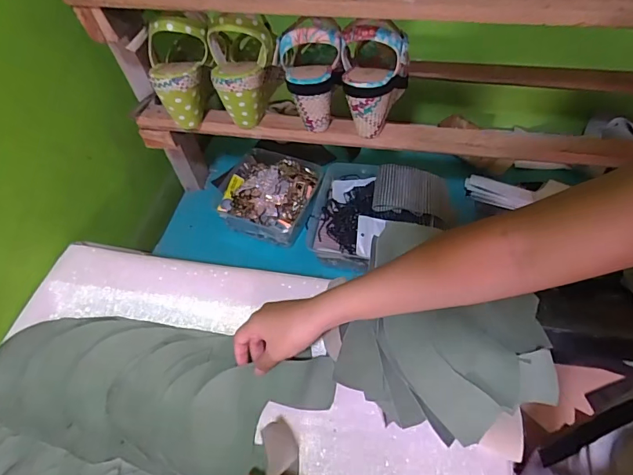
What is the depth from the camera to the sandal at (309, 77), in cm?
55.0
